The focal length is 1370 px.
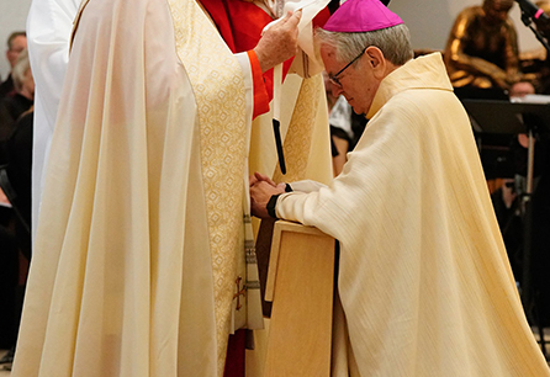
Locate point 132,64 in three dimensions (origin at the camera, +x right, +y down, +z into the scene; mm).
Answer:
(-390, -340, 3757)

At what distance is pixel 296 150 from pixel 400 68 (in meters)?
0.58

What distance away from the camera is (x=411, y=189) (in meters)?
3.67

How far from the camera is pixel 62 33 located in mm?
5113

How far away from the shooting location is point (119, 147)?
3750 mm

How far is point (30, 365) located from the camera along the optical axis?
150 inches

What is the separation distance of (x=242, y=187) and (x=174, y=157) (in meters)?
0.26

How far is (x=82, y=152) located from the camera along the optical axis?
148 inches

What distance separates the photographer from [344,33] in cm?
384

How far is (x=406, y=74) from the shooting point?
12.5 ft

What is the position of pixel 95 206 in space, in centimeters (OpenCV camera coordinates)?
(-48, 5, 371)

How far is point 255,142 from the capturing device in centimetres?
413

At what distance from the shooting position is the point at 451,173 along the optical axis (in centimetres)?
371

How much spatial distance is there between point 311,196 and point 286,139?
23.5 inches

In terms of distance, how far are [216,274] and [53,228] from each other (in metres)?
0.47

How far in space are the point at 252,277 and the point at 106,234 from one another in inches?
18.1

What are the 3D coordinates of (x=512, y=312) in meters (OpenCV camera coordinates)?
(0.65, 0.34, 3.72)

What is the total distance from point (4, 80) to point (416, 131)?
18.4ft
